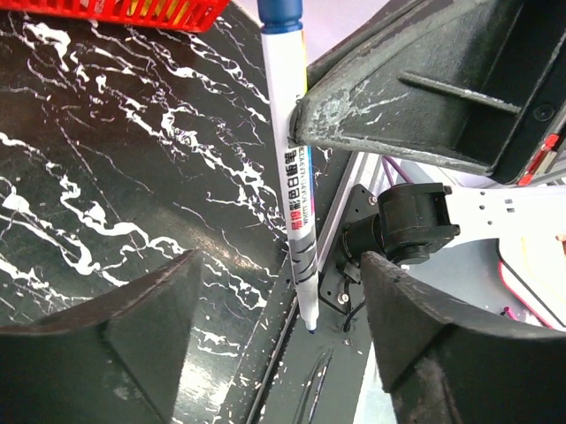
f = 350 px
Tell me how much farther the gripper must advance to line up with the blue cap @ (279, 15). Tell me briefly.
The gripper's remaining advance to be level with the blue cap @ (279, 15) is 0.6 centimeters.

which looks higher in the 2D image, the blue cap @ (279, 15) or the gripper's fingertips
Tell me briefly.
The blue cap @ (279, 15) is higher in the 2D image.

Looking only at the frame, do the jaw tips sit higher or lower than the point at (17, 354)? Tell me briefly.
In the frame, the jaw tips appear higher than the point at (17, 354).

